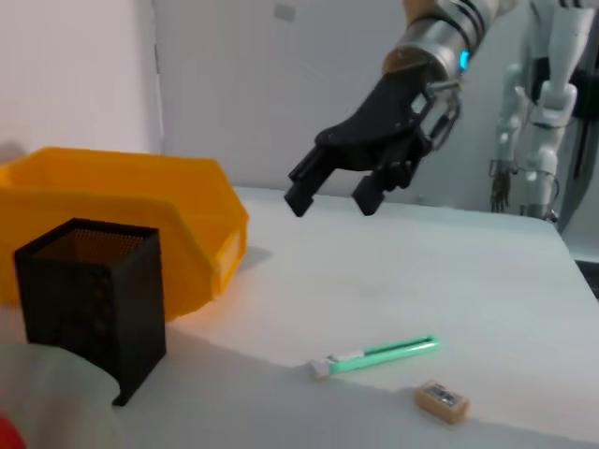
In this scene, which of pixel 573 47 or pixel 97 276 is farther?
pixel 573 47

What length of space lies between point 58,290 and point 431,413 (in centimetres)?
27.3

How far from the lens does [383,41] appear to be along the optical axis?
0.831 metres

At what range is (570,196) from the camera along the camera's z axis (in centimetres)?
204.5

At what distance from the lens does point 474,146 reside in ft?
8.663

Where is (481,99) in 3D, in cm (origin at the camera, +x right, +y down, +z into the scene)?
(84.2, -57.0, 256.4)

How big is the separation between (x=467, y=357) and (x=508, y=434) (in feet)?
0.303

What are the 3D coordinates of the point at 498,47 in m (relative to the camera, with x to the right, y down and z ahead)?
(0.885, -0.776, 2.478)

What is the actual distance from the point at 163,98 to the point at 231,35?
15.2 cm

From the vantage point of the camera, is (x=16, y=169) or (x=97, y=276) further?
(x=16, y=169)

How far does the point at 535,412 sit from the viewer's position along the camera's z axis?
1.375 feet

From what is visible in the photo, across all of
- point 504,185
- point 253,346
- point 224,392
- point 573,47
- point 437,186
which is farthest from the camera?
point 437,186

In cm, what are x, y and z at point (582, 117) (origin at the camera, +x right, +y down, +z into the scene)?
(97.2, -36.9, 193.1)

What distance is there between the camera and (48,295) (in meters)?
0.384

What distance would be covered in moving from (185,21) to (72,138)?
288 mm

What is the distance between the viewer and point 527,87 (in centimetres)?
210.9

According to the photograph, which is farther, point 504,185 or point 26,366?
point 504,185

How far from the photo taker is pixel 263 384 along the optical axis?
1.423ft

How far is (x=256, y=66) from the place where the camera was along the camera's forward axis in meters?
0.873

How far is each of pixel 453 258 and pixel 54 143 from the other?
48.2 centimetres

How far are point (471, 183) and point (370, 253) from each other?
2.171 m

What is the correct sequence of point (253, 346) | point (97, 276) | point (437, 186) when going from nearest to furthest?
point (97, 276)
point (253, 346)
point (437, 186)

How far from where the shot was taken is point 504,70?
2.494 metres
